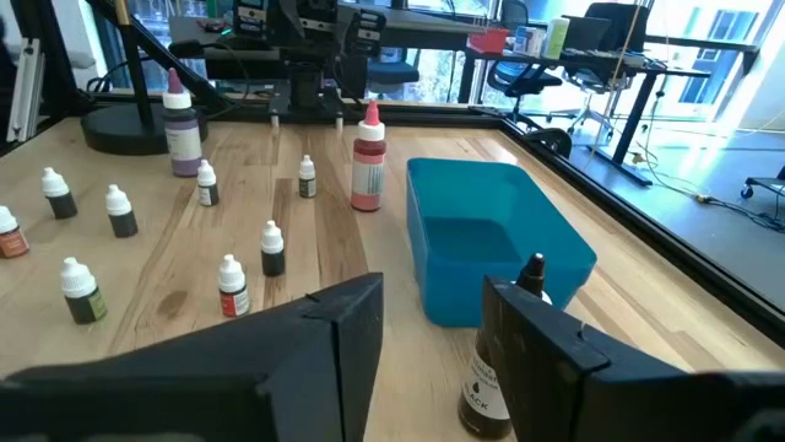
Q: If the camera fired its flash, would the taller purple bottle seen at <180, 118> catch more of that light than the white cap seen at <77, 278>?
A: no
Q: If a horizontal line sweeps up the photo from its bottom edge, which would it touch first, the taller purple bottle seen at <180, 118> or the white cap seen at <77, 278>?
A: the white cap
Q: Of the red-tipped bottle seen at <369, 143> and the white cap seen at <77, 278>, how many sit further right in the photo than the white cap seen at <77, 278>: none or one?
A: one
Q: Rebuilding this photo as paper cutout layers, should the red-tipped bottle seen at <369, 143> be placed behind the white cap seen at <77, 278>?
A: yes
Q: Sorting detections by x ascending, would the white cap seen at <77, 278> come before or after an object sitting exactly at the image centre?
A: before
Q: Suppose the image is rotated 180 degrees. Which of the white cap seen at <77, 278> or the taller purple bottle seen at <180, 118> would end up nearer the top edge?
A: the white cap
